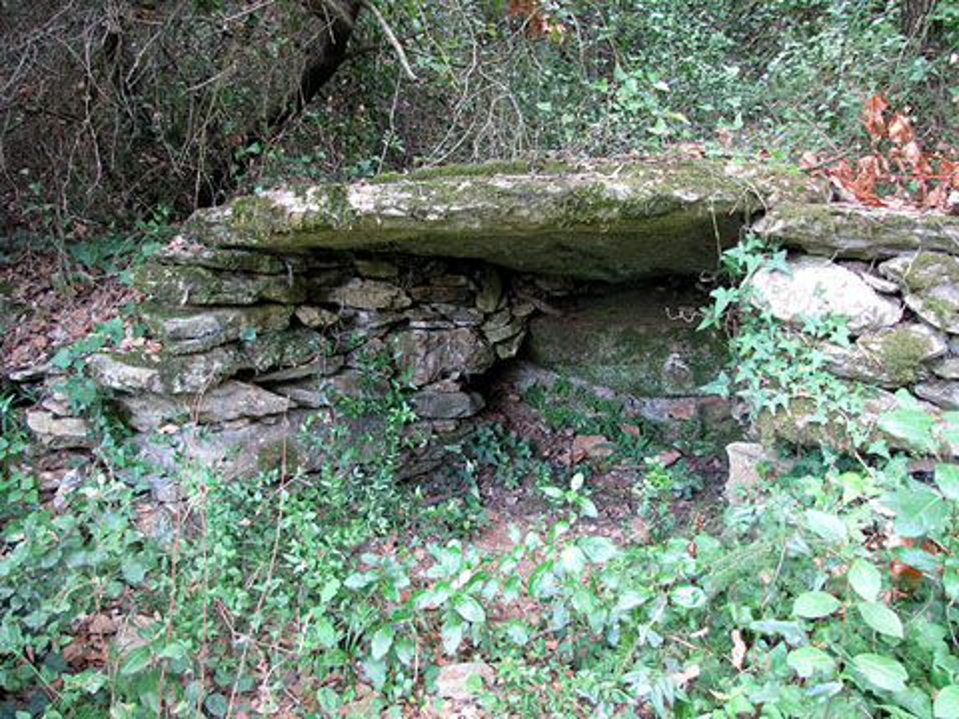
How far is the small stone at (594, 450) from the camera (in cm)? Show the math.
Edges: (570, 450), (612, 444)
Real span ≈ 30.1 cm
Span in the image = sqrt((612 - 570)^2 + (450 - 444)^2) = 42 px
Focal length ≈ 580 px
Depth = focal length * real span / span in the image = 580 * 30.1 / 42 = 415.7 cm
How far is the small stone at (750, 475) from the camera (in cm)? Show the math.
Edges: (736, 441), (736, 501)
Real span ≈ 27.9 cm
Span in the image = 501 - 441 = 60 px
Depth = focal length * real span / span in the image = 580 * 27.9 / 60 = 269.7 cm
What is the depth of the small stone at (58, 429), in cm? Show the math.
Edges: (25, 424), (91, 438)
Real span ≈ 36.0 cm
Span in the image = sqrt((91 - 25)^2 + (438 - 424)^2) = 67 px
Depth = focal length * real span / span in the image = 580 * 36.0 / 67 = 311.6 cm
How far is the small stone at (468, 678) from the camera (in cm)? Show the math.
Edges: (433, 683), (495, 679)
Real span ≈ 23.2 cm
Span in the image = sqrt((495 - 433)^2 + (683 - 679)^2) = 62 px
Depth = focal length * real span / span in the image = 580 * 23.2 / 62 = 217.0 cm
